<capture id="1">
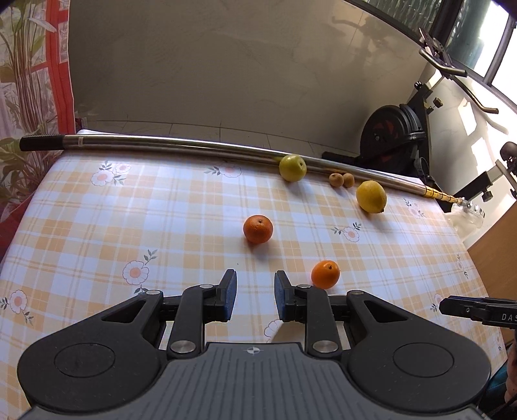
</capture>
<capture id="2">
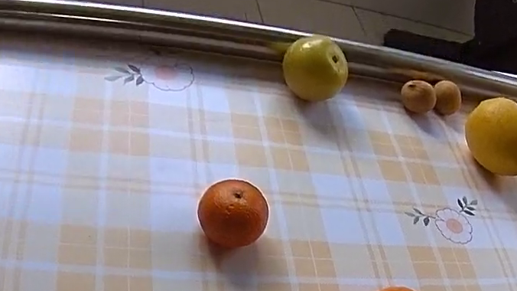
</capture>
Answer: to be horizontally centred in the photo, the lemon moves left.
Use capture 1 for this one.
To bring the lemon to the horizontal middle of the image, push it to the left.
